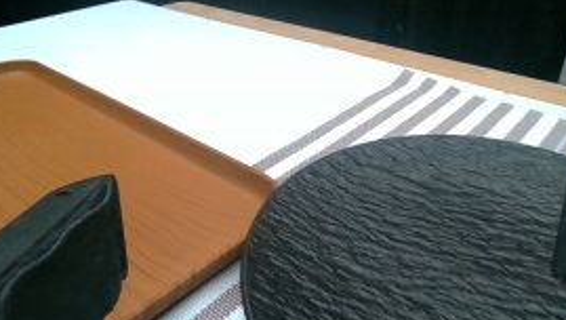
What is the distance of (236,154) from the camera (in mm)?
316

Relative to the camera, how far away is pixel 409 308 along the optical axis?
7.46 inches

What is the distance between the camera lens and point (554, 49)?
1.578 metres

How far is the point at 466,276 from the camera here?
0.670 ft

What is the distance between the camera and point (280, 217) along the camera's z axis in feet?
0.736

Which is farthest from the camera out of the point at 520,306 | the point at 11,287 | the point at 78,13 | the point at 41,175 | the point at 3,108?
the point at 78,13

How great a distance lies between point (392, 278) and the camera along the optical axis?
204 mm

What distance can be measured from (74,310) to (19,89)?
1.361 ft

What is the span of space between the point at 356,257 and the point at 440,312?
0.145 ft

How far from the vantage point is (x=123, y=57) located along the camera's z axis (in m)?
0.491

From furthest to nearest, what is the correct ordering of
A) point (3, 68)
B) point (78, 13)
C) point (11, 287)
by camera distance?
1. point (78, 13)
2. point (3, 68)
3. point (11, 287)

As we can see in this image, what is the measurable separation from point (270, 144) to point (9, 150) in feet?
0.613

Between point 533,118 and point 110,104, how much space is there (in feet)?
1.085

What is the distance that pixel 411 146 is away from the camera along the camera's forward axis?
0.279 m

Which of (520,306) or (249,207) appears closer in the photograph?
(520,306)

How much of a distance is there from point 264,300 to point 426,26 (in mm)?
1711

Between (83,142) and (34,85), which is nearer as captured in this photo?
(83,142)

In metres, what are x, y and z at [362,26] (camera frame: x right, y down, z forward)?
(0.290, -0.482, 1.645)

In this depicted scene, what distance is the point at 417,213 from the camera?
0.241 meters

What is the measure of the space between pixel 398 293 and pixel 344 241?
0.038 m

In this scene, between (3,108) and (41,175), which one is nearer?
(41,175)

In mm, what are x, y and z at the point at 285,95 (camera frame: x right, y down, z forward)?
(2, -55, 395)

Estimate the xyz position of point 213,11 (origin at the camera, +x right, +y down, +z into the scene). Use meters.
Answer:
(-0.111, -0.239, 0.740)
